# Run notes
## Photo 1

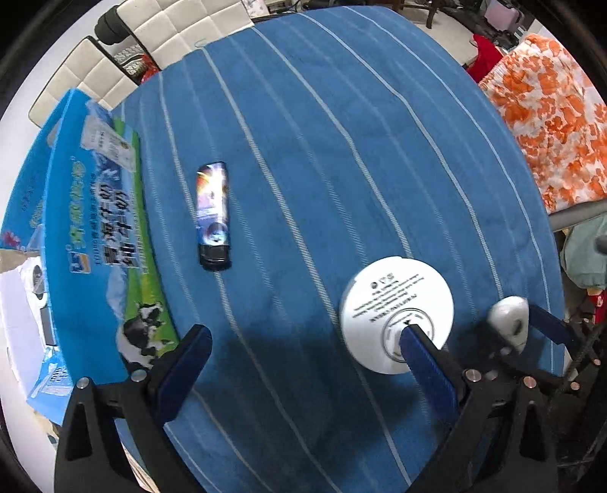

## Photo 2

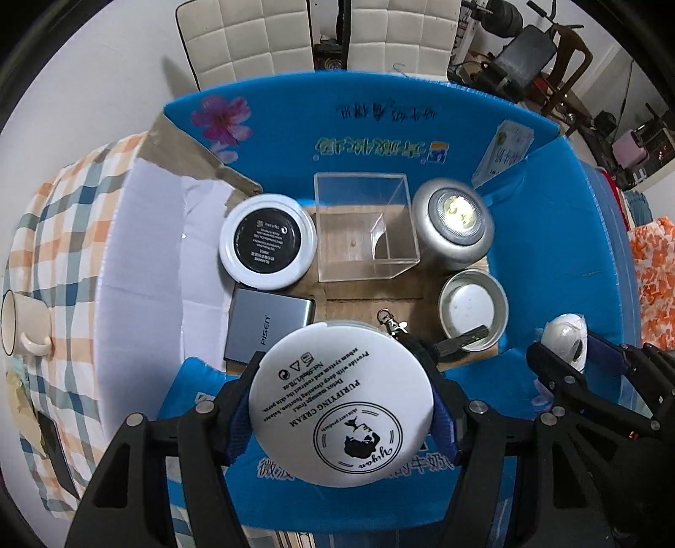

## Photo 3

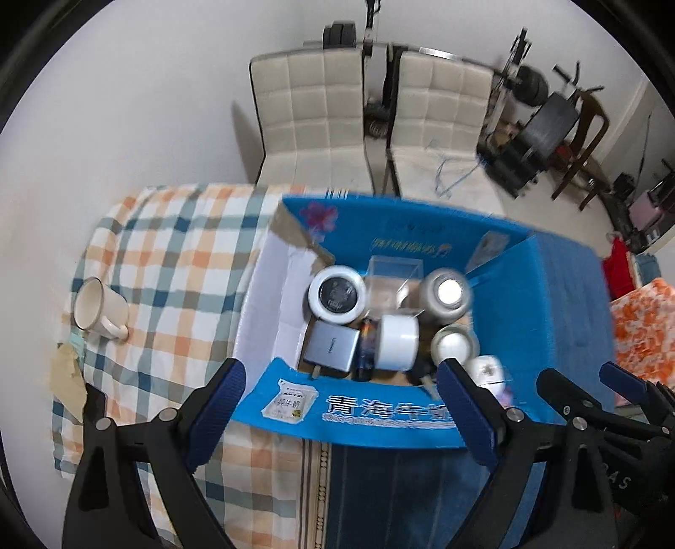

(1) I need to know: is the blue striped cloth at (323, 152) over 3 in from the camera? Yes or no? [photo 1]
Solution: yes
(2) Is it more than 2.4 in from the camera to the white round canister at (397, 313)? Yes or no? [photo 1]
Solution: yes
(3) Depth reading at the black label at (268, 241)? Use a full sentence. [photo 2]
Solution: The estimated depth of the black label at (268, 241) from the camera is 6.8 in.
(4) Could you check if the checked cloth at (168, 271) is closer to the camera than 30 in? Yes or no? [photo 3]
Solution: yes
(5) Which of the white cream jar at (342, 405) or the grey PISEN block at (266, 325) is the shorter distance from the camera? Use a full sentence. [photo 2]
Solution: Between the white cream jar at (342, 405) and the grey PISEN block at (266, 325), the one more in the foreground is the white cream jar.
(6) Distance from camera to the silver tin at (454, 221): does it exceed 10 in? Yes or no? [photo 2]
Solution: no
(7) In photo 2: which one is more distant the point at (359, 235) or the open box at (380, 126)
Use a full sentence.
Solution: Depth comparison of the point at (359, 235) and the open box at (380, 126): the farther is the point at (359, 235).
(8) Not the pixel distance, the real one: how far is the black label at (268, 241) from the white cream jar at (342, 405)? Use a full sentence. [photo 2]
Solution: Between the black label at (268, 241) and the white cream jar at (342, 405), the distance is 5.0 in.
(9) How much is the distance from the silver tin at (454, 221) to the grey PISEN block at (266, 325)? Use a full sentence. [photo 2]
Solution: The actual distance between the silver tin at (454, 221) and the grey PISEN block at (266, 325) is close to 5.6 in.
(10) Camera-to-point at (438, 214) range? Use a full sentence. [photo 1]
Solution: The picture puts the point at (438, 214) at a depth of 6.7 in.
